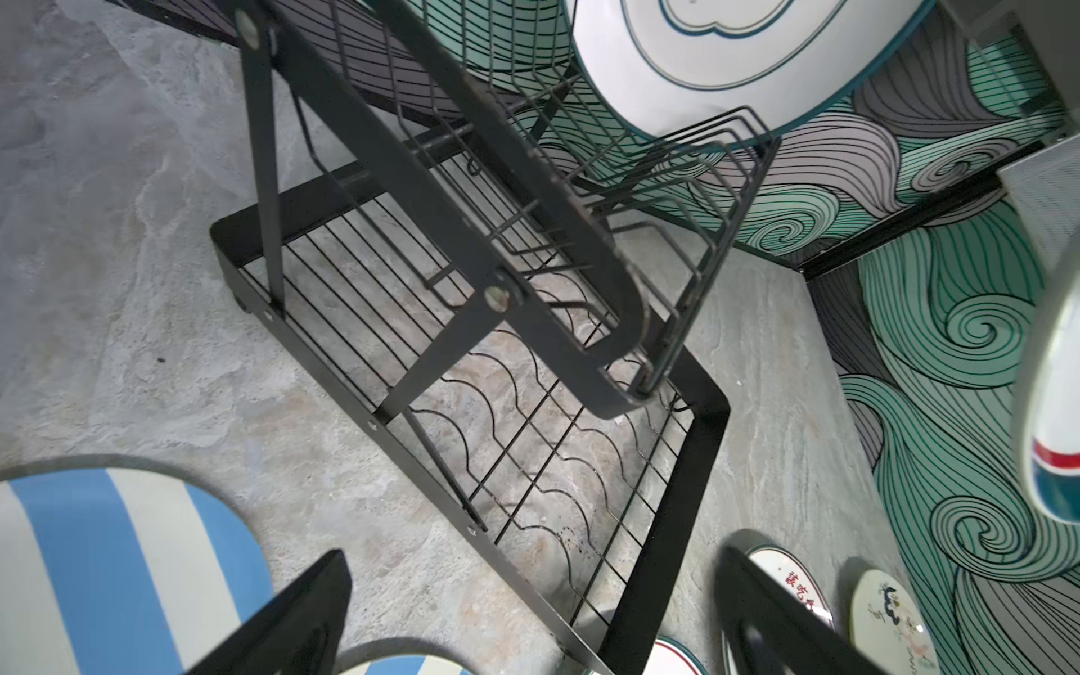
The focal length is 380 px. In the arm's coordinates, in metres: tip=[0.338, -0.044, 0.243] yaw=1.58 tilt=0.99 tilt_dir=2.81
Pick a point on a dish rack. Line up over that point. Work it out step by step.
Dish rack: at (500, 430)
Where the gripper would land: (391, 541)
Offset right in the image: about 0.082 m
Offset up in the image: about 0.086 m
Image right, in the arm's axes = (cos(yaw), sin(yaw)) = (cos(1.58), sin(1.58)) = (-0.009, 1.000)
Image up, in the arm's axes = (-sin(yaw), cos(yaw)) = (-1.000, -0.009)
Move = offset right * image right + offset up * image up = 0.082 * (-0.009, 1.000) + 0.086 * (-1.000, -0.009) = (-0.087, 0.081) m
New position = tip + move = (0.338, -0.044) + (-0.087, 0.081) = (0.251, 0.037) m
Distance to move = sqrt((-0.087)^2 + 0.081^2) = 0.119 m
Already lined up (within 0.02 m)? 0.119 >= 0.02, so no
